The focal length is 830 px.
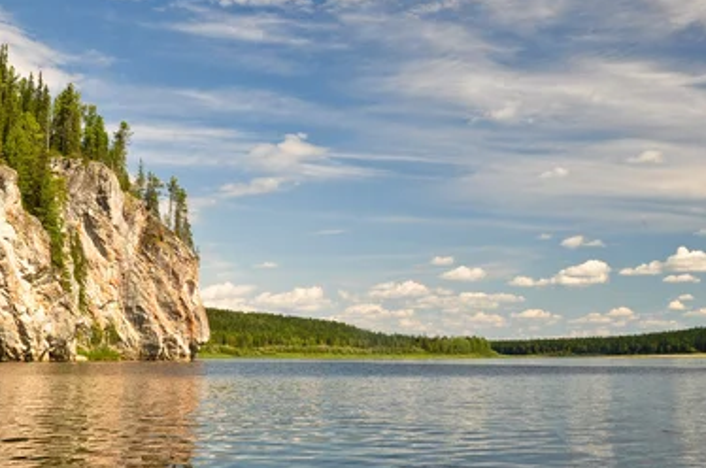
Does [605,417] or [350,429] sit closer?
[350,429]

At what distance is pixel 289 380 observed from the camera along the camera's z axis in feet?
255

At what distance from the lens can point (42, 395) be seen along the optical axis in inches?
1746

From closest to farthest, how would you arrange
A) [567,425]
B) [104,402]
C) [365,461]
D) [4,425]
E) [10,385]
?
[365,461], [4,425], [567,425], [104,402], [10,385]

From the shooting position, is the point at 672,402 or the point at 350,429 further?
the point at 672,402

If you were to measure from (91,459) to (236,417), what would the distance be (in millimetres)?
14957

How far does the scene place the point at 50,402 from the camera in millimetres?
39733

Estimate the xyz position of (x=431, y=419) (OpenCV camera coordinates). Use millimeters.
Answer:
(3443, 8244, 36897)

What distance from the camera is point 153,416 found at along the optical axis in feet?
117

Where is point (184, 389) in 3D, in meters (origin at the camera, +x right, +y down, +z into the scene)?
(-11.46, 10.55, 55.43)

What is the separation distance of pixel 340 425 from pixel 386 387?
3248cm

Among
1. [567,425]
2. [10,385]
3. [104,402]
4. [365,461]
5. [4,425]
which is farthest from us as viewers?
[10,385]

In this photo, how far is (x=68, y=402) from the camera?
132 ft

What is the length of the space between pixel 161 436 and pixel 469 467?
11011 millimetres

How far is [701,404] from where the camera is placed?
46375 millimetres

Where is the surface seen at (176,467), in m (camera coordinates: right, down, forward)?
(-4.53, 5.98, 20.99)

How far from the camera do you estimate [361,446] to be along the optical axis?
26.7 metres

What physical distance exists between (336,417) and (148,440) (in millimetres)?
12258

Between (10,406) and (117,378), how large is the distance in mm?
31386

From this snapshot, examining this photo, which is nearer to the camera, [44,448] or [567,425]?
[44,448]

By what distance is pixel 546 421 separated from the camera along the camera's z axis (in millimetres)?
36133

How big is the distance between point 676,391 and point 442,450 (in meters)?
39.4

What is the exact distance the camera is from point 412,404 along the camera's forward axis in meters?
46.3
